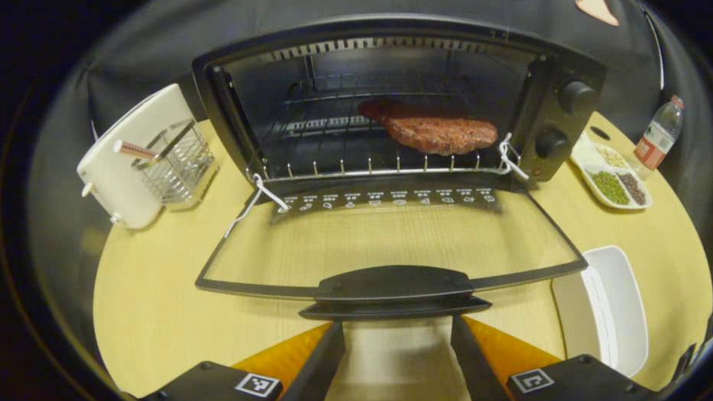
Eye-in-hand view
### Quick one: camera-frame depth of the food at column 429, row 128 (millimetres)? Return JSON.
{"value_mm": 179}

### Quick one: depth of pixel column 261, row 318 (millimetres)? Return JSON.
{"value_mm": 174}

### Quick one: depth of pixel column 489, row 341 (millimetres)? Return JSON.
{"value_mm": 91}

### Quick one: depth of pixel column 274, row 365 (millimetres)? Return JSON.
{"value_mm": 83}

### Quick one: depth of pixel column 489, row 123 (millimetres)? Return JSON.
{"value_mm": 181}

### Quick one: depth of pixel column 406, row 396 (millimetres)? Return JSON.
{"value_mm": 114}

